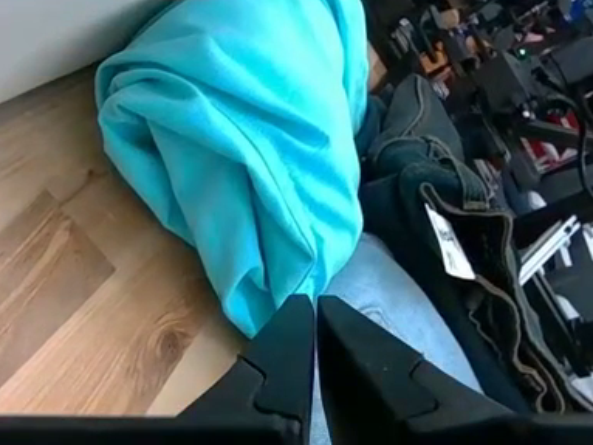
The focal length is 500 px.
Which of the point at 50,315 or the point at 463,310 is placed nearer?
the point at 50,315

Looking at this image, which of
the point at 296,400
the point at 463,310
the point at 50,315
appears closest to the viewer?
the point at 296,400

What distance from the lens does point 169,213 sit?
175 mm

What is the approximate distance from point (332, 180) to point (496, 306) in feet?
0.378

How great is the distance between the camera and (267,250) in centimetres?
17.4

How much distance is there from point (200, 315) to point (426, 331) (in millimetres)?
97

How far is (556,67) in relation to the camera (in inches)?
20.44

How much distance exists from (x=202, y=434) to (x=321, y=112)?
0.155 meters

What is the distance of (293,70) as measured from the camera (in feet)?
0.579

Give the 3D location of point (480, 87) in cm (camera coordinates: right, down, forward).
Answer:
(18.6, -13.7, 52.6)

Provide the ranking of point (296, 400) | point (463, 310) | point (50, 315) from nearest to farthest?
point (296, 400) → point (50, 315) → point (463, 310)

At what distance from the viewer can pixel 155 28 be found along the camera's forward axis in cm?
16.7

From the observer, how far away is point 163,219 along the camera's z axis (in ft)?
0.579

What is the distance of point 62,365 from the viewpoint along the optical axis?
14.6 centimetres

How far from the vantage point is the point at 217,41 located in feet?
0.536

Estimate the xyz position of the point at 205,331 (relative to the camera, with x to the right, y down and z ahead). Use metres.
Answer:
(-0.036, 0.043, 0.194)

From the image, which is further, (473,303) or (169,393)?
(473,303)

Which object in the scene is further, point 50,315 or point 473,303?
point 473,303

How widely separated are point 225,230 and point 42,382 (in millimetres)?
72

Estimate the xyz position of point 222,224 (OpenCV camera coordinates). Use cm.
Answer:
(-2.5, 0.1, 16.9)

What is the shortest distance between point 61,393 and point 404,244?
0.152 metres

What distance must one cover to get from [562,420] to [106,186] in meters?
0.179

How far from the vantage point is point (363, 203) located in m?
0.239
